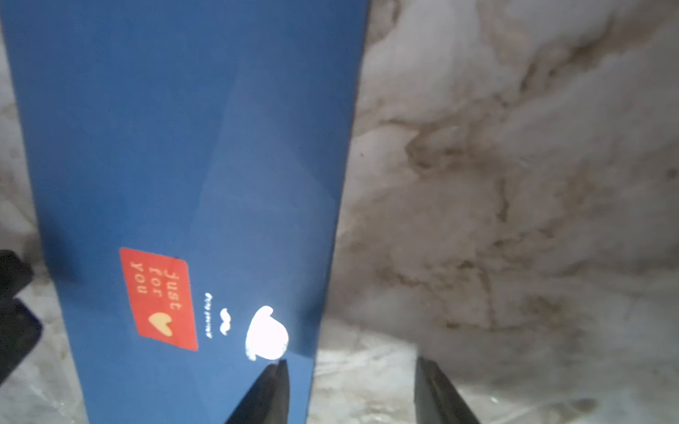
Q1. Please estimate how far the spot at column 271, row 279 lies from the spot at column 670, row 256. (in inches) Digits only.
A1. 4.0

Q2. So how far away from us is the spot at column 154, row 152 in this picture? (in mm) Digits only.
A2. 94

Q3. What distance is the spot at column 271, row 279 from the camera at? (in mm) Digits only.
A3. 100

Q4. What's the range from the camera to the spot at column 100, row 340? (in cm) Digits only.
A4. 13.6

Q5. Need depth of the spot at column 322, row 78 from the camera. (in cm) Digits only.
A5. 7.4

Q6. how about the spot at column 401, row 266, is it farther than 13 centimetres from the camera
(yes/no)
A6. no

